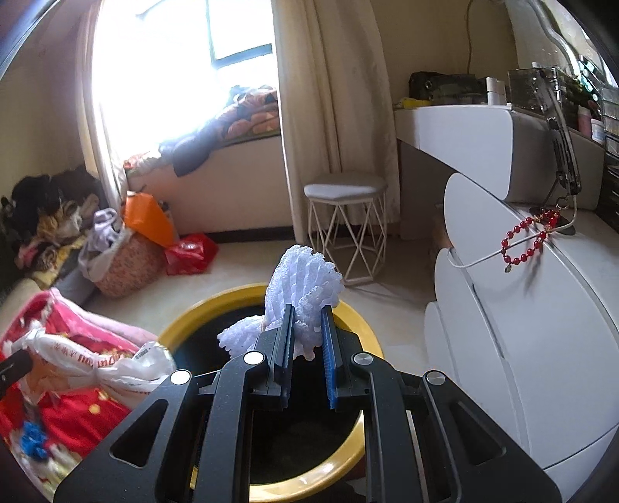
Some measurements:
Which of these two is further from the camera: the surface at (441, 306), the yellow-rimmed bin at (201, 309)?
Probably the surface at (441, 306).
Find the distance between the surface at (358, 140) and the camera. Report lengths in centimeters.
Estimated at 101.7 centimetres.
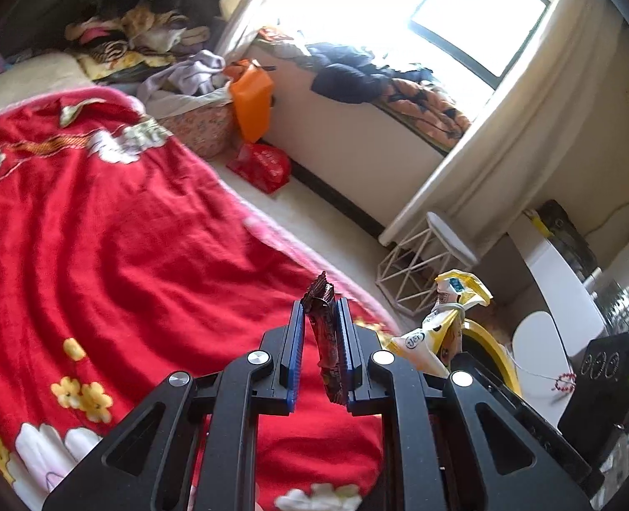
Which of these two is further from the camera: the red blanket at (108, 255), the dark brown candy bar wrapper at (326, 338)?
Probably the red blanket.
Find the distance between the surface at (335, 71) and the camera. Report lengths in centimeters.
Estimated at 110.8 centimetres.
